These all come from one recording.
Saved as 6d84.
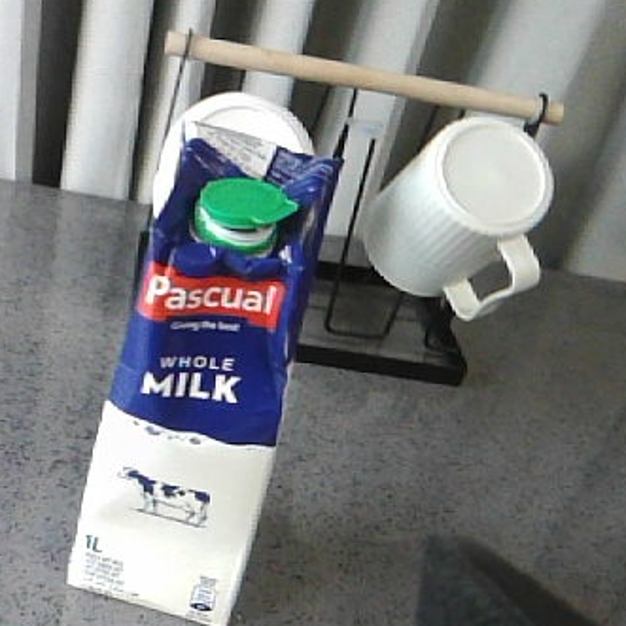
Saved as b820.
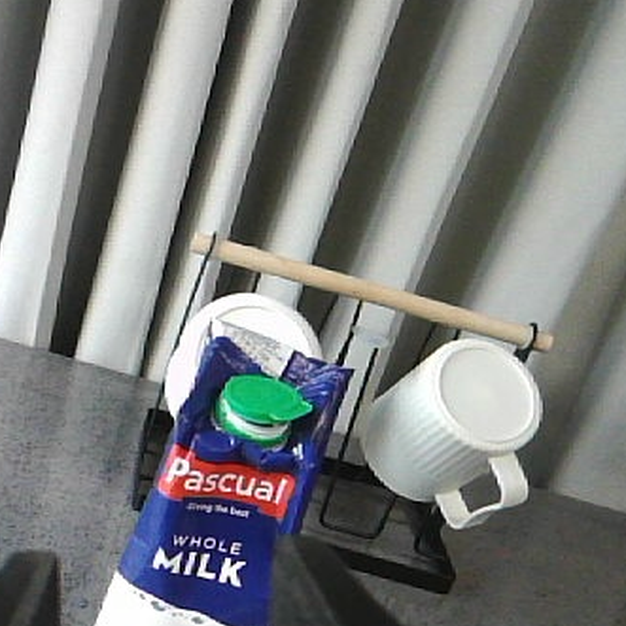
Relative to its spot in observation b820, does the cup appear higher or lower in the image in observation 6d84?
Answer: Higher
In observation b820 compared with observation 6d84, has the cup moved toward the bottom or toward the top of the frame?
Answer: Toward the bottom
